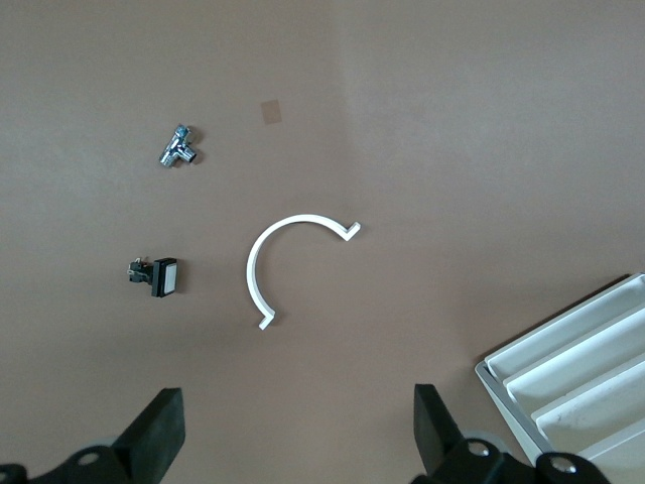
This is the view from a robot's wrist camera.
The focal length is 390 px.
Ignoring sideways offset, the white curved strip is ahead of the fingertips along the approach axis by 374 mm.
